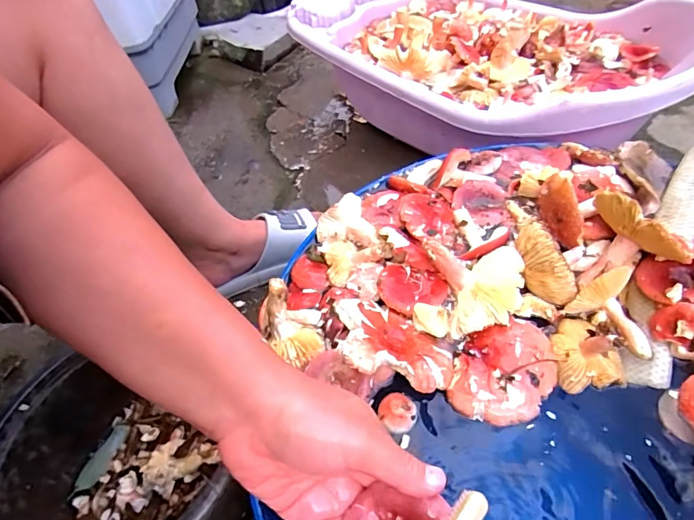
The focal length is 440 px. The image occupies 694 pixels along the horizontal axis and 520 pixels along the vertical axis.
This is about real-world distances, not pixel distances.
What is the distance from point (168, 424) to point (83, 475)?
0.327ft

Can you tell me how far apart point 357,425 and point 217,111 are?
1021 millimetres

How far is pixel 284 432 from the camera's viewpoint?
0.26m

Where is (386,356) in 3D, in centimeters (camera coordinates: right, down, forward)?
(3.3, 7.7, 35.3)

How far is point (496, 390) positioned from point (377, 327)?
110mm

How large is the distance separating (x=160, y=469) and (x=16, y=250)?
1.102 feet

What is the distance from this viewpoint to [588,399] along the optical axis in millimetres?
344

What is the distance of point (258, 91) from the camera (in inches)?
45.32

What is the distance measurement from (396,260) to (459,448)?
19.0 centimetres

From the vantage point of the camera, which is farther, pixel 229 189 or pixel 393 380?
pixel 229 189

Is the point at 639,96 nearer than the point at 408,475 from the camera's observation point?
No

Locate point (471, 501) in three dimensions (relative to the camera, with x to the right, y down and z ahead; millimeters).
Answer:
(69, 132, 244)

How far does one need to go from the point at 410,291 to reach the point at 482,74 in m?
0.49

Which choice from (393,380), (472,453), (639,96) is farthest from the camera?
(639,96)

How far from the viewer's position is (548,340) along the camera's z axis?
1.224ft

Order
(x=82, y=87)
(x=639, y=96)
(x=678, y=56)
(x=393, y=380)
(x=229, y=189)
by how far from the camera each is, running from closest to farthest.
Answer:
1. (x=393, y=380)
2. (x=82, y=87)
3. (x=639, y=96)
4. (x=678, y=56)
5. (x=229, y=189)

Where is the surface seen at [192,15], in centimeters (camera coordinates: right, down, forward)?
(-42.6, -68.3, 121.4)

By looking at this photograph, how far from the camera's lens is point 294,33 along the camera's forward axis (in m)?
0.87

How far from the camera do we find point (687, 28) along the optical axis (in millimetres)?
661

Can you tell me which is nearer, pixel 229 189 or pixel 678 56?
pixel 678 56

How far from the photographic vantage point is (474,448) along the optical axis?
1.097ft

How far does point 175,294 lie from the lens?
0.28m

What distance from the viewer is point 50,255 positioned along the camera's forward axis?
0.906 feet
